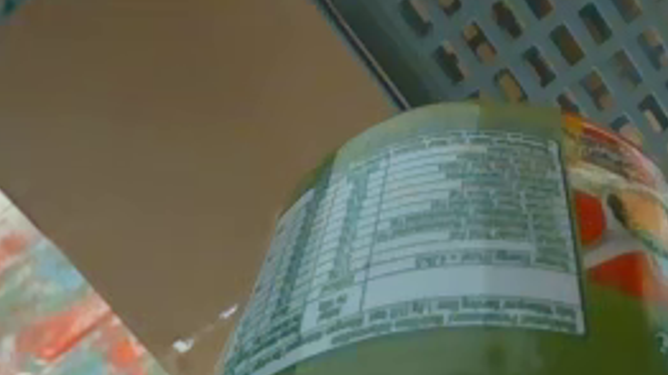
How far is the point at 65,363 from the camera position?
4211 millimetres

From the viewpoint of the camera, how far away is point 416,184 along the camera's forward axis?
0.304ft

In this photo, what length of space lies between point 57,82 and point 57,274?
3.243 meters

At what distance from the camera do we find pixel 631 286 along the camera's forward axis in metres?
0.079

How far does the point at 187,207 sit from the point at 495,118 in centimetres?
97.1

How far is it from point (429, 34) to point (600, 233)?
465 mm

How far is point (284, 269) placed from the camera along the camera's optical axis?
0.312 ft

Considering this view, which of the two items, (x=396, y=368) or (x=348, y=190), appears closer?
(x=396, y=368)

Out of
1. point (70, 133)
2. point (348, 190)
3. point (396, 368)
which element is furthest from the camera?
point (70, 133)

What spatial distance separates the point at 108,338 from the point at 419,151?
4.268m

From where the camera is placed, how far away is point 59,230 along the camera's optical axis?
1083 millimetres

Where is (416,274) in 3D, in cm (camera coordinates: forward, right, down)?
(8.0, 0.8, 0.8)

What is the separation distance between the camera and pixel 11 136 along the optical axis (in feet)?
3.470

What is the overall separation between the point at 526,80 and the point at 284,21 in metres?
0.486

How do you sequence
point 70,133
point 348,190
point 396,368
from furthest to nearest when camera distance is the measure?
point 70,133 → point 348,190 → point 396,368

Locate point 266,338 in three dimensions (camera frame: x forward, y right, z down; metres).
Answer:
(0.084, -0.006, 0.015)

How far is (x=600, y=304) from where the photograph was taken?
7.6 centimetres

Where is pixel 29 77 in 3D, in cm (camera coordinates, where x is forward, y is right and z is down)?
(103.5, -34.1, -12.1)

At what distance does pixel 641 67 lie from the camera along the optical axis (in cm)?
53.5

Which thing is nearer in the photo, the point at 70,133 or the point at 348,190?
the point at 348,190

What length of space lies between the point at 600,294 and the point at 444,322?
1.6 cm

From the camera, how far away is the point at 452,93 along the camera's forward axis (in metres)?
0.542
